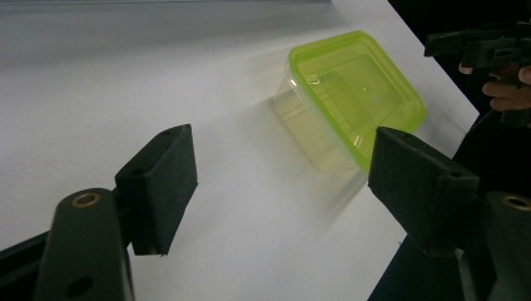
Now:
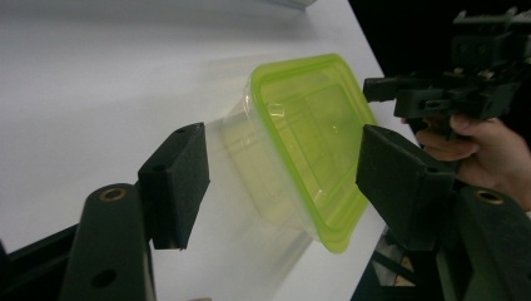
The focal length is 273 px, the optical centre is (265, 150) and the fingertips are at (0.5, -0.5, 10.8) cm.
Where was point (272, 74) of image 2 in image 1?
[305, 53]
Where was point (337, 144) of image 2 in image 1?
[375, 111]
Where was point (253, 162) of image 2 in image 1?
[302, 127]
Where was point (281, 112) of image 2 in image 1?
[316, 81]
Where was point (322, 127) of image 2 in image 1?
[359, 96]
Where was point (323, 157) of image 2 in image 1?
[364, 121]
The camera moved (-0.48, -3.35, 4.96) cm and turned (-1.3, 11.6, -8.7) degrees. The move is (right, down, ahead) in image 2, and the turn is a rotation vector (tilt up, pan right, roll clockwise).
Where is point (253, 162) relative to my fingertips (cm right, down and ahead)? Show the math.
In image 1: (302, 127)
Lens distortion: small
With the camera's turn undone = (302, 127) rotated by (1.3, -11.6, 8.7) degrees = (250, 123)
Parallax in y = 123 - 162 = -39 px
Pixels from centre = 123 - 150 = -27 px
Depth = (focal length × move down - pixels from centre × move ahead) / parallax = (273 × (-3.35) - (-27) × 4.96) / (-39) = (-914.55 - (-133.92)) / (-39) = -780.63 / (-39) = 20.0 cm
Right of the camera = (x - centre x) × depth / focal length = (253 - 265) × 20.0 / 273 = -0.9 cm
Down from the camera = (y - centre y) × depth / focal length = (162 - 150) × 20.0 / 273 = 0.9 cm
From the fingertips = (right, down, depth) - fingertips = (-0.9, 0.9, 20.0) - (0.5, -0.5, 10.8) = (-1.4, 1.4, 9.2) cm
Between the fingers? no
